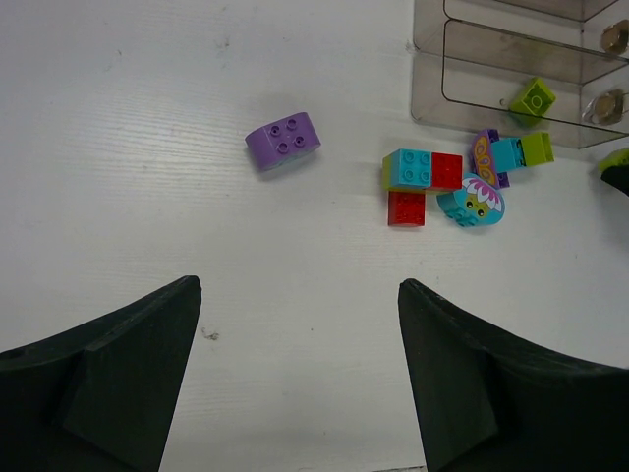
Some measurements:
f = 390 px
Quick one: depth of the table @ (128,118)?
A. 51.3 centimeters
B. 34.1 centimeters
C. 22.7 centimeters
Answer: B
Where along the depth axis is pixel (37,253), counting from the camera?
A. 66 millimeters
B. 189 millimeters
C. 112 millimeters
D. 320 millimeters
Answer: D
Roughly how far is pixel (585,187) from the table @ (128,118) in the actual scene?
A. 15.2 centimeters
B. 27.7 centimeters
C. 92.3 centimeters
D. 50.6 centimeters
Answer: D
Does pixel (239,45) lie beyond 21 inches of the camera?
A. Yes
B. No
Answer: B
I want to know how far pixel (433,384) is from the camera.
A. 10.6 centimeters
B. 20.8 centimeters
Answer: A
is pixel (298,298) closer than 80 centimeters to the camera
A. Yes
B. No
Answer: A
